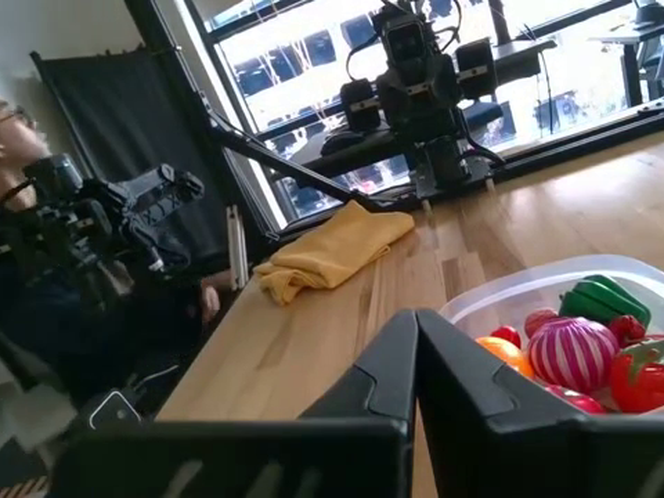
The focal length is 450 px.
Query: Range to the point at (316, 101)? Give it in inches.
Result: Maybe 135.5 in.
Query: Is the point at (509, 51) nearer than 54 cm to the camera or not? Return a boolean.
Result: false
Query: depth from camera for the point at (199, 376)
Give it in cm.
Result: The point at (199, 376) sits about 51.6 cm away.
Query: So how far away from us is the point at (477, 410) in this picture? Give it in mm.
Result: Approximately 59 mm.
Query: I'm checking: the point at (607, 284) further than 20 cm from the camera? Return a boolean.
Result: true
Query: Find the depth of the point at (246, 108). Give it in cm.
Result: Looks like 354.2 cm.
